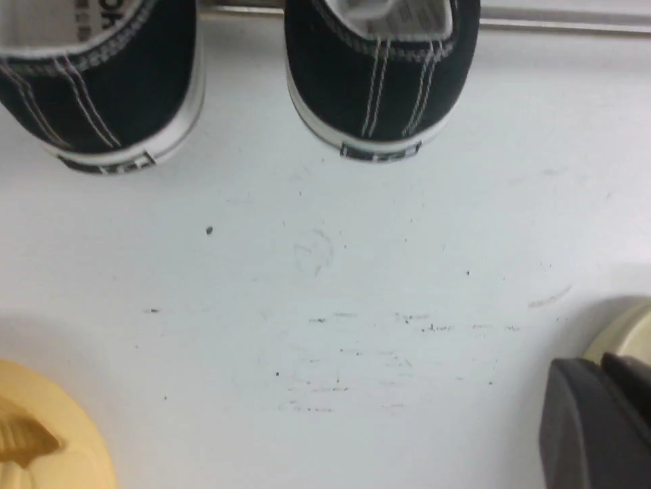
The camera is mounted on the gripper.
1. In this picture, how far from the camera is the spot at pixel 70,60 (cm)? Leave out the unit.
18.1
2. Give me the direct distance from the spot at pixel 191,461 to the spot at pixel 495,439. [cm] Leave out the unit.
14.3
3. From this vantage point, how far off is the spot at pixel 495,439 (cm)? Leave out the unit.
29.0
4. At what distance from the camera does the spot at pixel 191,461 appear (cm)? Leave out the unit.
28.3
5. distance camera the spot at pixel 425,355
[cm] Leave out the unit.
29.6
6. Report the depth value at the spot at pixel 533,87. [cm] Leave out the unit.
32.7
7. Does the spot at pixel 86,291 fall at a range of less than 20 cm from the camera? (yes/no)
No
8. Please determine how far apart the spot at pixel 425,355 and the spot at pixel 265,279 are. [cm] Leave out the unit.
8.7
